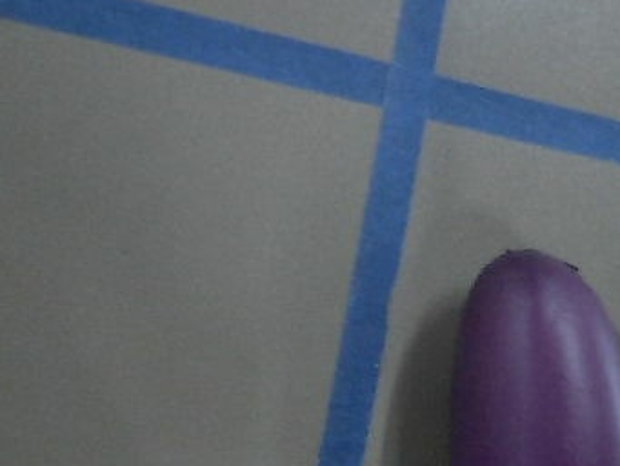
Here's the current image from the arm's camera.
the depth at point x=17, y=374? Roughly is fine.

About 17 centimeters.

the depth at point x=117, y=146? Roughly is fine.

About 18 centimeters.

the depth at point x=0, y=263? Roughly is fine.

About 17 centimeters.

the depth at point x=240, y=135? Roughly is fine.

About 18 centimeters.

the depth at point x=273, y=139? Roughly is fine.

About 18 centimeters.

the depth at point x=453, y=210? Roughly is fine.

About 19 centimeters.

